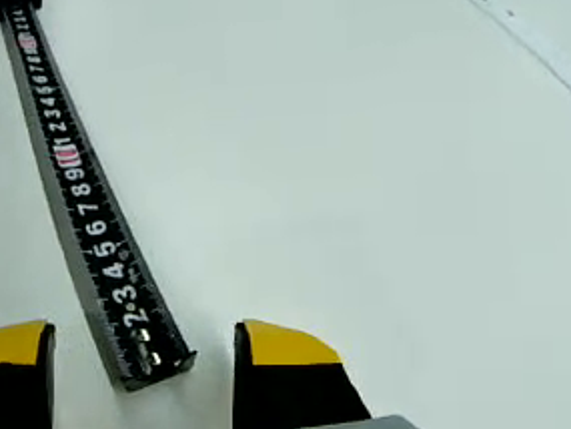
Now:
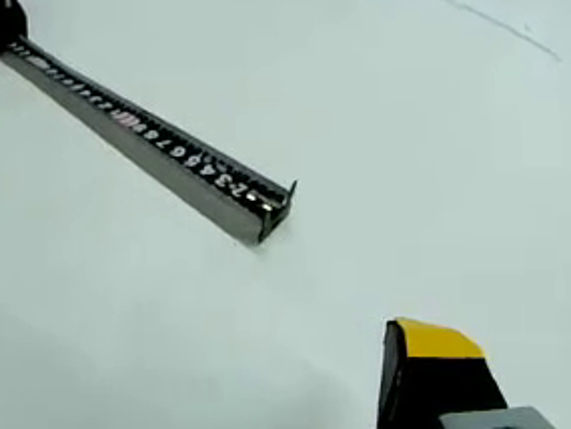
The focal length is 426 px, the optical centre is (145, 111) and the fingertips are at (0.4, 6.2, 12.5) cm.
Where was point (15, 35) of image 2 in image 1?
[23, 1]
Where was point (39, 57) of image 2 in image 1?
[33, 35]
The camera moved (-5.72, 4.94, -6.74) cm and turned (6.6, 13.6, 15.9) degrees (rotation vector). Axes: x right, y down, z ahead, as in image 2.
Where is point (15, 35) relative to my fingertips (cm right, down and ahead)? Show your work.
Match in image 1: (23, 1)
Lens distortion: small
Corrected for the turn = (23, 1) rotated by (-6.6, -13.6, -15.9) degrees = (-114, 98)
Parallax in x = -114 - 15 = -129 px
Pixels from centre = -114 - 145 = -259 px
Depth = (focal length · move right - pixels from centre · move ahead) / parallax = (426 · (-5.72) - (-259) · (-6.74)) / (-129) = (-2436.72 - 1745.66) / (-129) = -4182.38 / (-129) = 32.4 cm
Right of the camera ≈ -10.4 cm
Down from the camera ≈ -6.1 cm
From the fingertips = (right, down, depth) - fingertips = (-10.4, -6.1, 32.4) - (0.4, 6.2, 12.5) = (-10.8, -12.3, 19.9) cm
Between the fingers? no
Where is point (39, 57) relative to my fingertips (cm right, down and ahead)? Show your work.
Match in image 1: (33, 35)
Lens distortion: small
Corrected for the turn = (33, 35) rotated by (-6.6, -13.6, -15.9) degrees = (-93, 131)
Parallax in x = -93 - 39 = -132 px
Pixels from centre = -93 - 145 = -238 px
Depth = (focal length · move right - pixels from centre · move ahead) / parallax = (426 · (-5.72) - (-238) · (-6.74)) / (-132) = (-2436.72 - 1604.12) / (-132) = -4040.84 / (-132) = 30.6 cm
Right of the camera ≈ -7.9 cm
Down from the camera ≈ -4.0 cm
From the fingertips = (right, down, depth) - fingertips = (-7.9, -4.0, 30.6) - (0.4, 6.2, 12.5) = (-8.3, -10.2, 18.1) cm
Between the fingers? no
